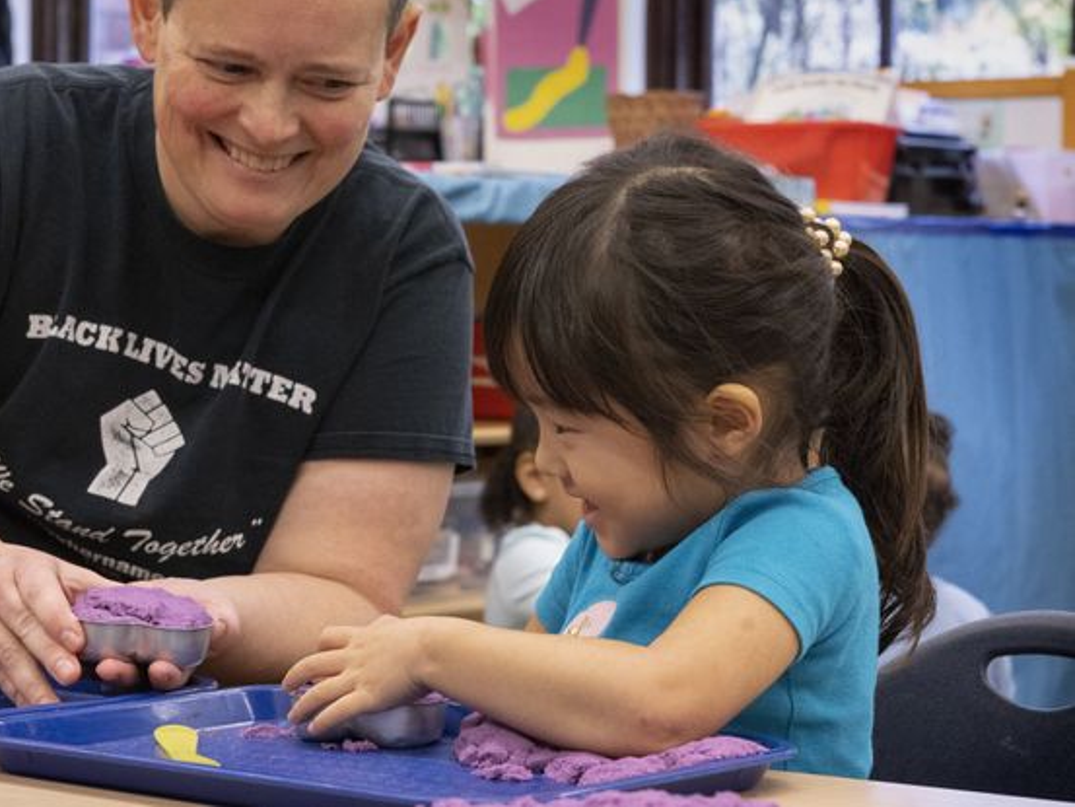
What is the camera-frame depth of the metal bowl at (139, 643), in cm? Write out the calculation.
Opposite edges: (84, 641), (209, 650)
Actual size parallel to the image plane ≈ 7.4 cm
Size in pixels = √((209 - 84)² + (650 - 641)²) = 125 px
Focal length ≈ 2170 px
Depth = focal length · actual size / size in pixels = 2170 · 7.4 / 125 = 128.5 cm
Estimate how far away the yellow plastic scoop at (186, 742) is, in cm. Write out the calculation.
Opposite edges: (154, 731), (219, 765)
Actual size parallel to the image plane ≈ 3.9 cm
Size in pixels = √((219 - 154)² + (765 - 731)²) = 73 px
Depth = focal length · actual size / size in pixels = 2170 · 3.9 / 73 = 115.9 cm
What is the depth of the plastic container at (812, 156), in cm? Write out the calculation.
Opposite edges: (698, 127), (897, 138)
Actual size parallel to the image plane ≈ 35.9 cm
Size in pixels = √((897 - 698)² + (138 - 127)²) = 199 px
Depth = focal length · actual size / size in pixels = 2170 · 35.9 / 199 = 391.5 cm
